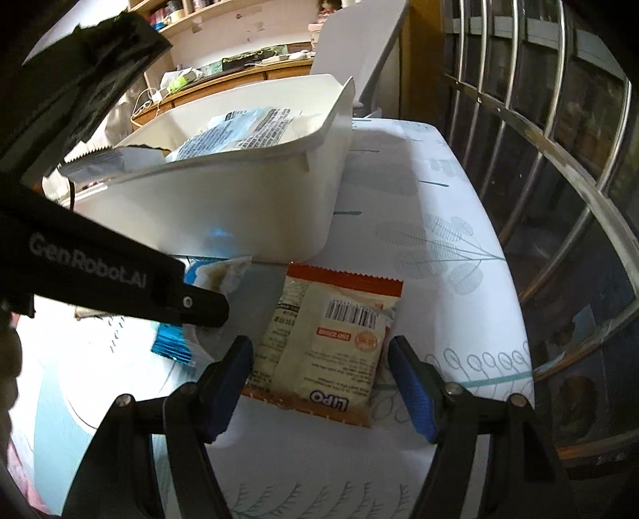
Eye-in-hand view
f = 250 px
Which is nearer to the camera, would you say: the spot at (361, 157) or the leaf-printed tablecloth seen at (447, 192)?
the leaf-printed tablecloth seen at (447, 192)
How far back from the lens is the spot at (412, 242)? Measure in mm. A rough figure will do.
172 millimeters
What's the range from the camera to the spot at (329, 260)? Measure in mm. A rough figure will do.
168 millimeters
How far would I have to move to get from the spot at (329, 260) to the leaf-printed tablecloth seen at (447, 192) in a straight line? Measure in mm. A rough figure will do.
144 millimeters
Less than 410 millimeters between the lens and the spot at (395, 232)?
yes
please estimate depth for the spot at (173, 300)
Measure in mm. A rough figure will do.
90 millimeters
